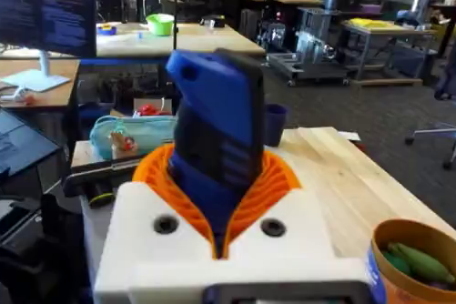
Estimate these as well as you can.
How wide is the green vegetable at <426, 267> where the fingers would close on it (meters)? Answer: 0.034 m
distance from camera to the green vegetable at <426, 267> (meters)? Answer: 0.496 m
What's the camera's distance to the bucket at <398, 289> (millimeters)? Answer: 462 mm
